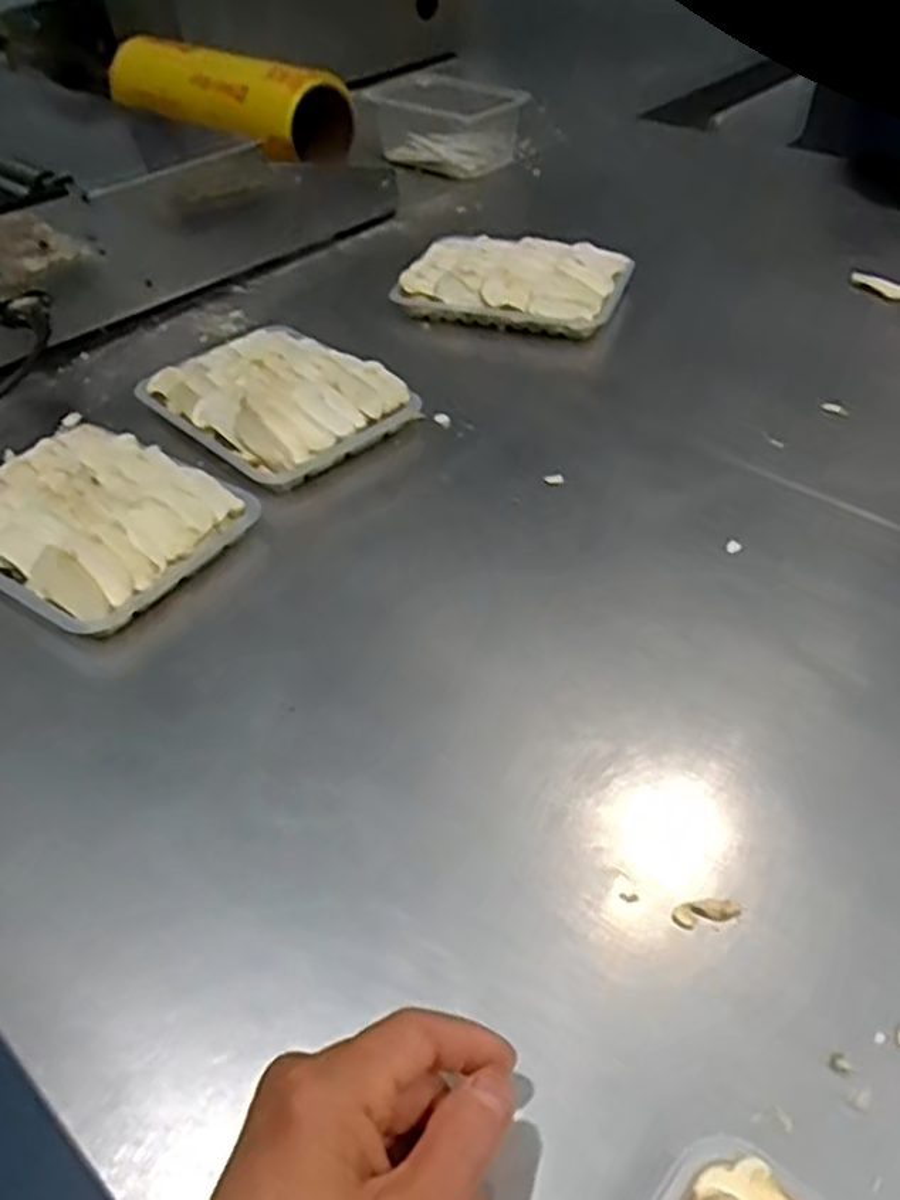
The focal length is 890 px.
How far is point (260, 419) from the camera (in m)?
0.632
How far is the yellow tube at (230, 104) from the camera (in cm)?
97.0
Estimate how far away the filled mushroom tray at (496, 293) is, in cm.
76.2
